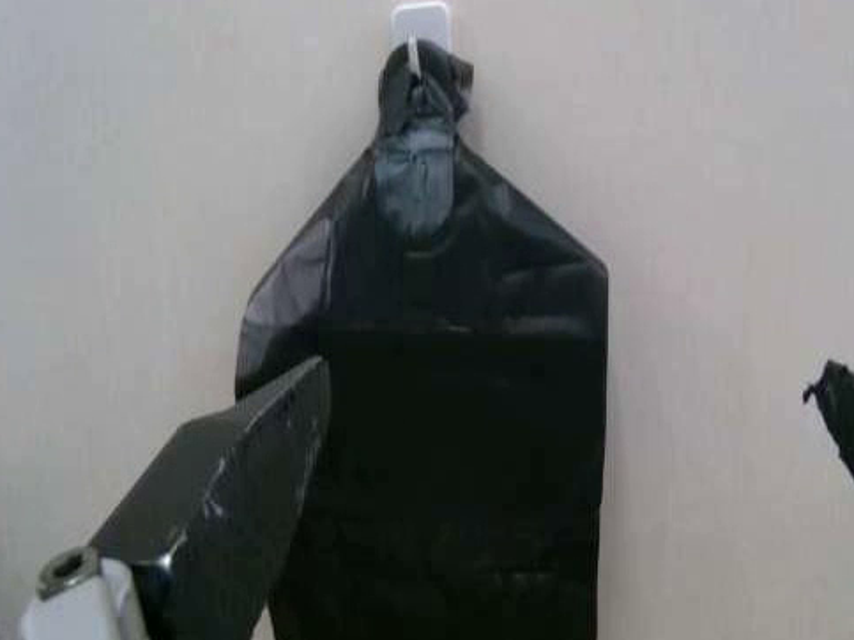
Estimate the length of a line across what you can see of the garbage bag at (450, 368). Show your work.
Physical span ≈ 30.0 cm
Opposite edges: (237, 359), (606, 375)
Span in pixels = √((606 − 237)² + (375 − 359)²) = 369 px
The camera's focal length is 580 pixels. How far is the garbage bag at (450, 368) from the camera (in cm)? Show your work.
Distance = focal length × physical span / span in pixels = 580 × 30.0 / 369 = 47.2 cm
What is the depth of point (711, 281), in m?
0.472
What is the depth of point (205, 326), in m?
0.532
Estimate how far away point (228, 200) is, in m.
0.511
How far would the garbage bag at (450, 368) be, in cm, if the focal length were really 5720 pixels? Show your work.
Distance = focal length × physical span / span in pixels = 5720 × 30.0 / 369 = 465.0 cm
